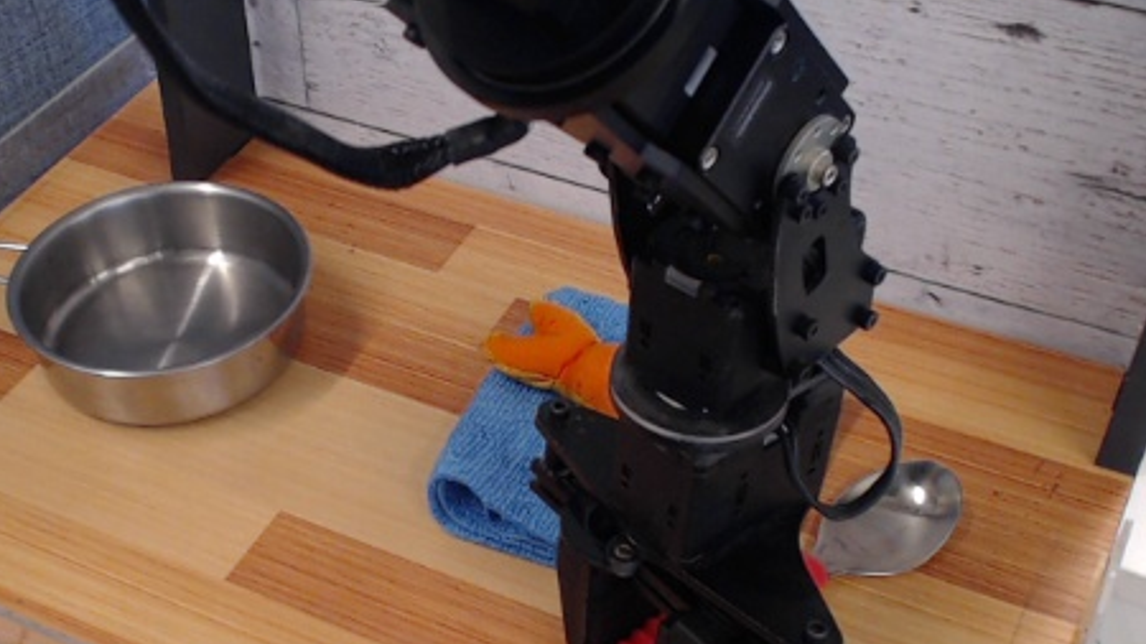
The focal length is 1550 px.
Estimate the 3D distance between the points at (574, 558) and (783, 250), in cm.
12.7
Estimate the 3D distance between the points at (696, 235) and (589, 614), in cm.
12.2
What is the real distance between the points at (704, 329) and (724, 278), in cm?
1.1
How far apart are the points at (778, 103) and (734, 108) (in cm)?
1.2
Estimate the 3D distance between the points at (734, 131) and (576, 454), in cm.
13.7
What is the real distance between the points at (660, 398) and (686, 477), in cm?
1.9
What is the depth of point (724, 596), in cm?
35.6
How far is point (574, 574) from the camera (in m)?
0.400
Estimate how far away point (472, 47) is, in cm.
23.2
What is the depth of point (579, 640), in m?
0.416
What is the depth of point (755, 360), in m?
0.326
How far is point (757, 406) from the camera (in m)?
0.336
